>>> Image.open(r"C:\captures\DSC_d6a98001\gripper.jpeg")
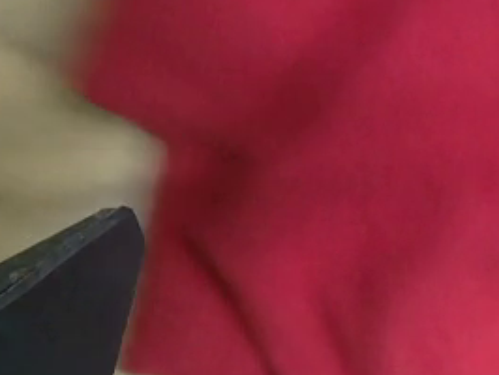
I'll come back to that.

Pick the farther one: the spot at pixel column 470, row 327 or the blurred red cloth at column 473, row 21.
spot at pixel column 470, row 327
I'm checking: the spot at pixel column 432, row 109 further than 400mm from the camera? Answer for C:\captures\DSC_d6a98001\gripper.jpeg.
no
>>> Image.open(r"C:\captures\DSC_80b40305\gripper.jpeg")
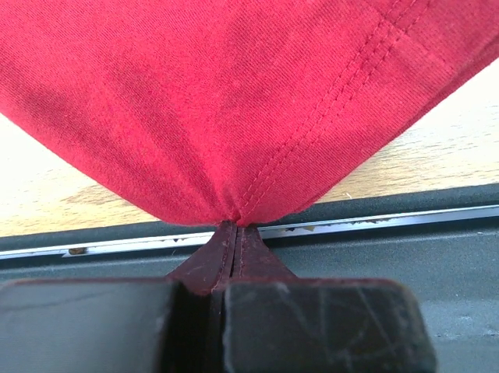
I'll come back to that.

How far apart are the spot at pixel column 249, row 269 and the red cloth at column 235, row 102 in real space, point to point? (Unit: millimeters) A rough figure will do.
57
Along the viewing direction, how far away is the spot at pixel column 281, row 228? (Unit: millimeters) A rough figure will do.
140
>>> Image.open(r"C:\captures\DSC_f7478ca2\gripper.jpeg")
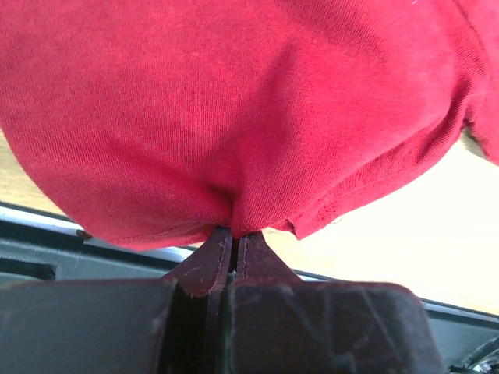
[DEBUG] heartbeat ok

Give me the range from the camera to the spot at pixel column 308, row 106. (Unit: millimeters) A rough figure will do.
110
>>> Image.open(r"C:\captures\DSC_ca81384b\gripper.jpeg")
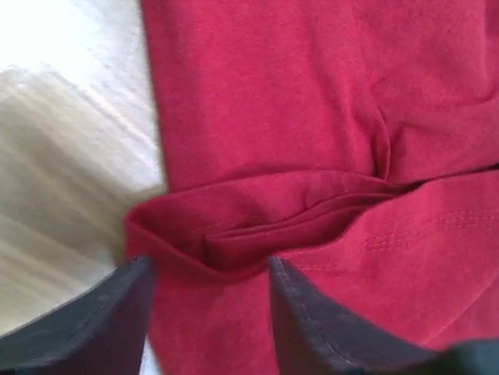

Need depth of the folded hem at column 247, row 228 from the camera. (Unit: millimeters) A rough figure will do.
168
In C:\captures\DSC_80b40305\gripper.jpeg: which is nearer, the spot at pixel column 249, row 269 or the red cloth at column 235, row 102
spot at pixel column 249, row 269
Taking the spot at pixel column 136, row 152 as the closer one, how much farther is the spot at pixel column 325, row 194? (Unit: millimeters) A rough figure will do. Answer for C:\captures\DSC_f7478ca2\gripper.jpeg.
24
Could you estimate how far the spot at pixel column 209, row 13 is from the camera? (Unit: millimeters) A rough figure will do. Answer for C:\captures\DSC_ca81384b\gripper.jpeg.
152
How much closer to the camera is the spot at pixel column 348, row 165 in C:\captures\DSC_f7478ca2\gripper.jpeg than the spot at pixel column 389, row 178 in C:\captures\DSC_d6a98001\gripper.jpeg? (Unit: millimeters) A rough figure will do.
92
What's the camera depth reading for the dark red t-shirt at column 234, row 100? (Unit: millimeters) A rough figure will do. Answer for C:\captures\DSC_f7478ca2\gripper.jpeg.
113
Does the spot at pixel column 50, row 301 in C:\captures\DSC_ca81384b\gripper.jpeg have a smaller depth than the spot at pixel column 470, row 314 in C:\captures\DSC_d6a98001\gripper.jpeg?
yes
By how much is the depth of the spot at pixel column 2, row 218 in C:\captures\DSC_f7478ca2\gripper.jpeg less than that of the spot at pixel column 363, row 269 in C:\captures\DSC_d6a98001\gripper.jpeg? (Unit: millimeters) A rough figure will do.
90
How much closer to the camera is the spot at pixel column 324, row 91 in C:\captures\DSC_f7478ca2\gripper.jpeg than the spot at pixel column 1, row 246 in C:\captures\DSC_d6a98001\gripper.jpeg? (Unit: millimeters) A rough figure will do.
63
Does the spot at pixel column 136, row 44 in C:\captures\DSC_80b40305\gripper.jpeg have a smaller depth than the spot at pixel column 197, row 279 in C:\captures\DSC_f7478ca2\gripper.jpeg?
no
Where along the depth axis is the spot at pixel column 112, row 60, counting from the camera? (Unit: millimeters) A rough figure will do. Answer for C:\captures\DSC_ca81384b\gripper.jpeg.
148
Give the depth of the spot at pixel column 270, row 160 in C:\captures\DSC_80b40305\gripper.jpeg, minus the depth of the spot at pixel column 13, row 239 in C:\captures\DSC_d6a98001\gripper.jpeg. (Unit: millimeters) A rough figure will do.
-64
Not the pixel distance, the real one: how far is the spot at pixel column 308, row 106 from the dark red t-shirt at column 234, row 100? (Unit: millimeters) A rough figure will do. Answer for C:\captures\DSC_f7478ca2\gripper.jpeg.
27
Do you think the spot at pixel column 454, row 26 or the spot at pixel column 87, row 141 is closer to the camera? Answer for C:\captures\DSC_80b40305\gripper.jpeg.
spot at pixel column 454, row 26
